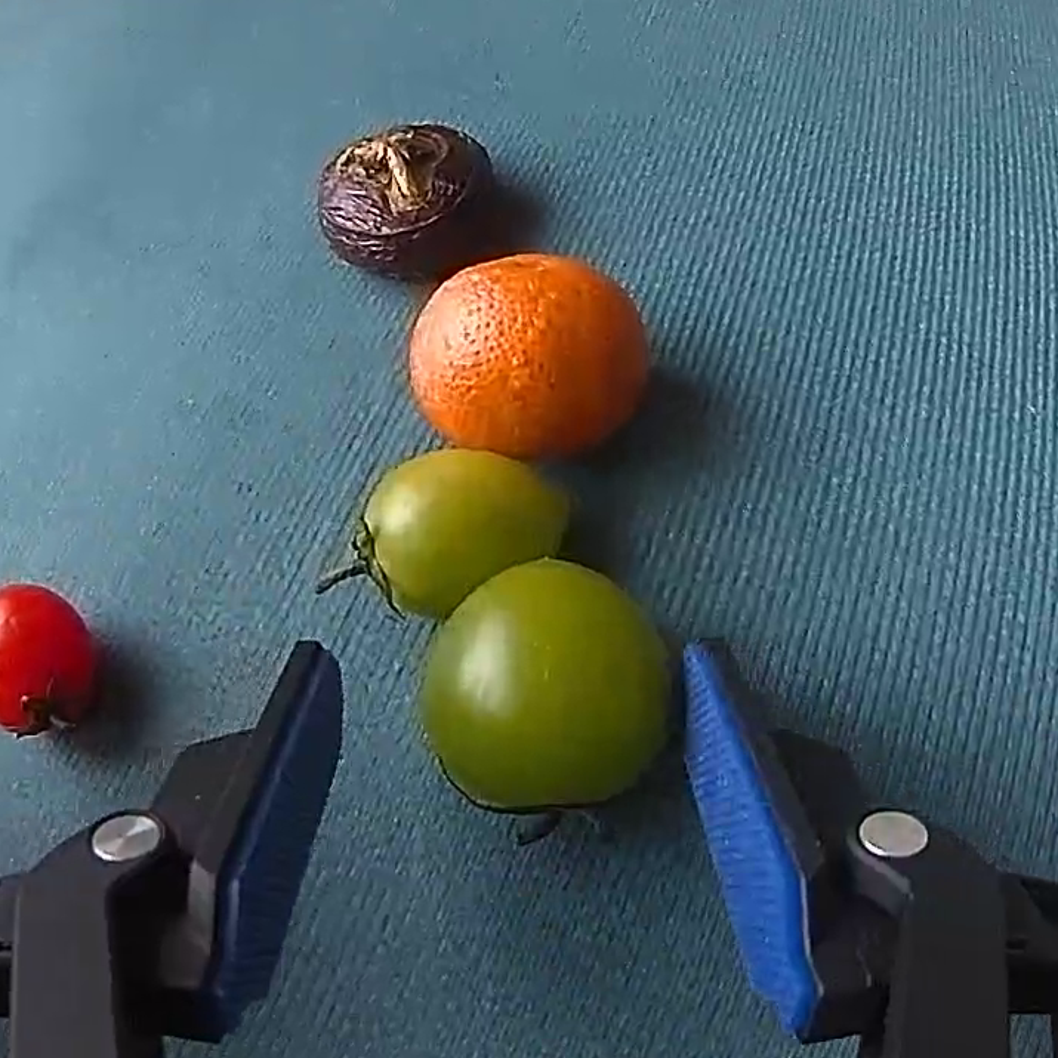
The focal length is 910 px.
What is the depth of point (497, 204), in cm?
20.2
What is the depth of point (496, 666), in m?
0.113
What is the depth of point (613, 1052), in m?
0.106
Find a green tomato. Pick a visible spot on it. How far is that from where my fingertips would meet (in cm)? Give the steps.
Where the fingertips would meet: at (516, 679), depth ≈ 12.9 cm
Green tomato: at (546, 684), depth ≈ 11.1 cm
Forward = object depth - fingertip depth = 11.1 - 12.9 = -1.8 cm
Right of the fingertips ≈ 0.4 cm
Down from the fingertips ≈ -0.4 cm
Distance = √(forward² + right² + down²) = √((-1.8)² + 0.4² + (-0.4)²) = 1.9 cm
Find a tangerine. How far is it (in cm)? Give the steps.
Pixel: (530, 351)
Edge pixels: (407, 355), (648, 355)
Apparent span = 648 - 407 = 241 px
Physical span ≈ 3.9 cm
Distance from the camera = focal length × physical span / apparent span = 910 × 3.9 / 241 = 14.7 cm
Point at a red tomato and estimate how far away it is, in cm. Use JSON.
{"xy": [28, 657], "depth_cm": 13.9}
